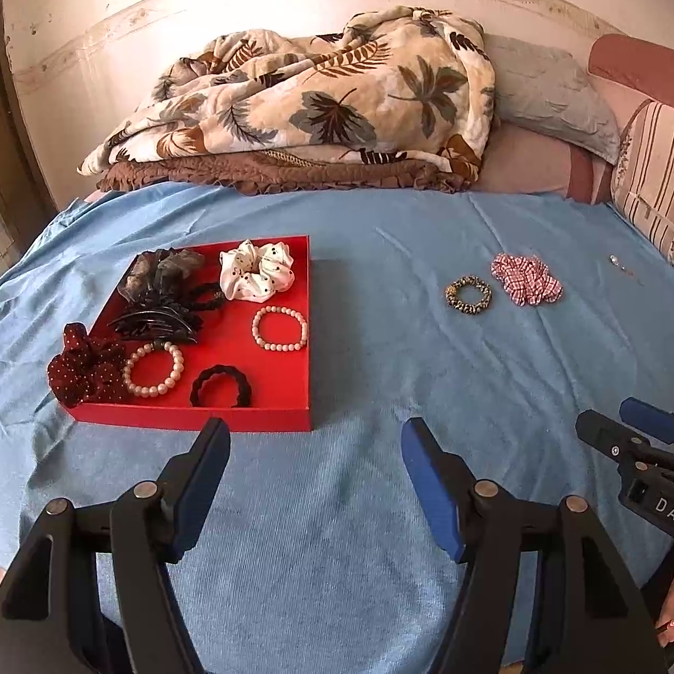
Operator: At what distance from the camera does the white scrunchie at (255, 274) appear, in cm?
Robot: approx. 34 cm
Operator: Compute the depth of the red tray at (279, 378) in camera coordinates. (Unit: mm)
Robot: approx. 281 mm
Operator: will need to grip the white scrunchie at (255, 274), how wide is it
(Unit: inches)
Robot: approx. 3 in
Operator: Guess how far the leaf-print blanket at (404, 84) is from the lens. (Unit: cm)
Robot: approx. 42 cm
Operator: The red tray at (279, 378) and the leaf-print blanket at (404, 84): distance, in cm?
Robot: approx. 52 cm
